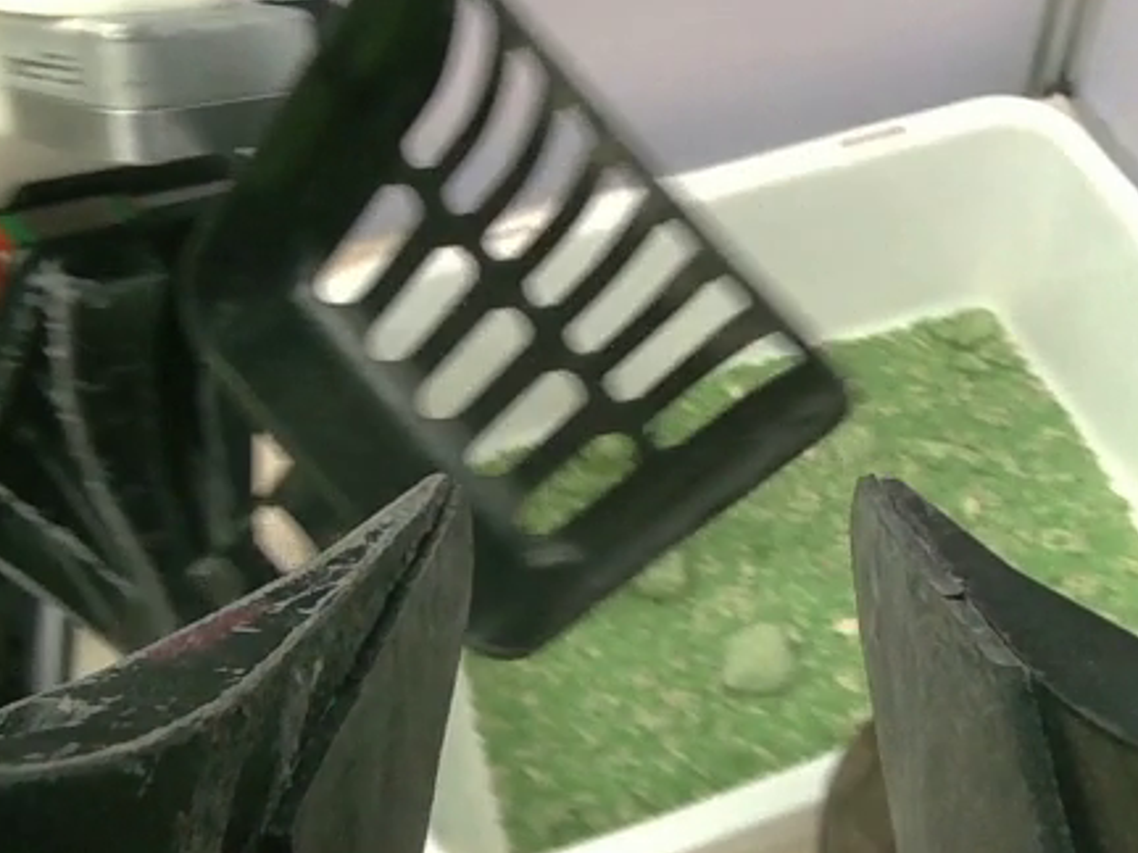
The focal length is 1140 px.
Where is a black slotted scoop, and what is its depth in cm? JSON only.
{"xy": [504, 348], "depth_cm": 22.9}
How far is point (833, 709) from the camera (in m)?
0.546
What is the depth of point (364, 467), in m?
0.221
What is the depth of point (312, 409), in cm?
22.2
